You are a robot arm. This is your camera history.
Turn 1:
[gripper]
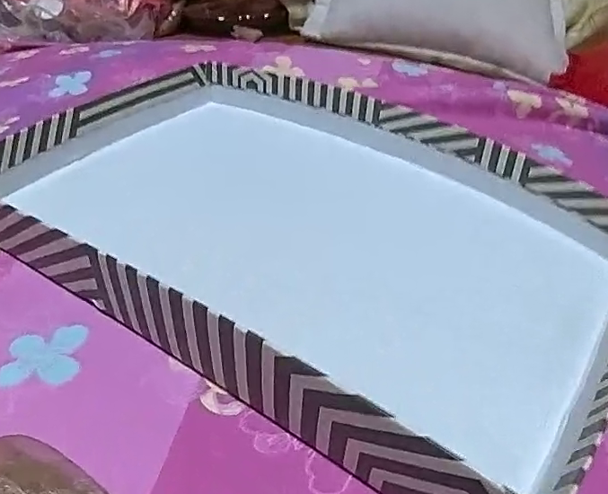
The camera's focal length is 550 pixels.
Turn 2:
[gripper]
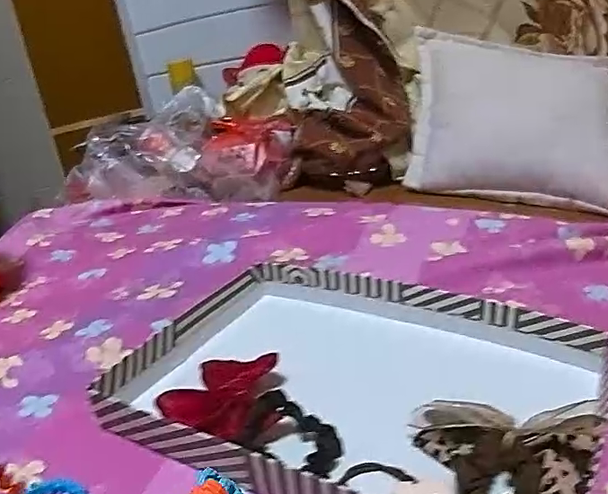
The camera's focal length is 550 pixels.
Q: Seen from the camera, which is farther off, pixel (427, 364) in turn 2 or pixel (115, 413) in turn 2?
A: pixel (427, 364) in turn 2
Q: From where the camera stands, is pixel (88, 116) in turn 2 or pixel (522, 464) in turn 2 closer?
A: pixel (522, 464) in turn 2
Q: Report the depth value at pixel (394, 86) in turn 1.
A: 49.7cm
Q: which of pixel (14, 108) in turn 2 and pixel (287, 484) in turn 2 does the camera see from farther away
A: pixel (14, 108) in turn 2
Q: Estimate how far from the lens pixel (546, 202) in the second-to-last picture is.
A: 31.2cm
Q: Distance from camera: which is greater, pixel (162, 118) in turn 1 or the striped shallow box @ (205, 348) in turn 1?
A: pixel (162, 118) in turn 1
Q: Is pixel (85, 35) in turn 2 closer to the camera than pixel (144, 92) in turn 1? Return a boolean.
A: false
